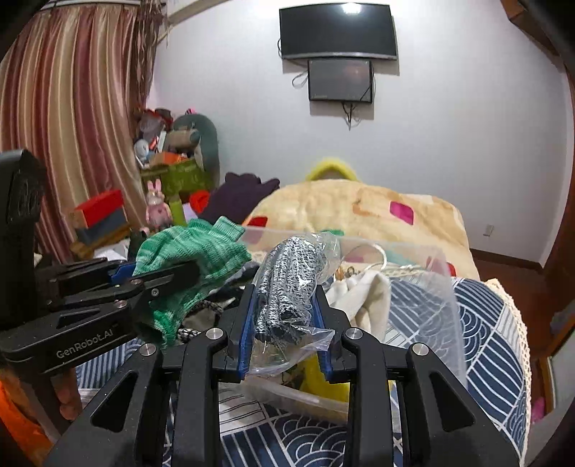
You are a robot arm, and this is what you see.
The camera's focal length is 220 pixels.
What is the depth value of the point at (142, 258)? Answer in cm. 13.2 centimetres
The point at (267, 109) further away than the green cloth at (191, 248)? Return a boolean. true
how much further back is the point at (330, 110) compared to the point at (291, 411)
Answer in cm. 109.7 centimetres
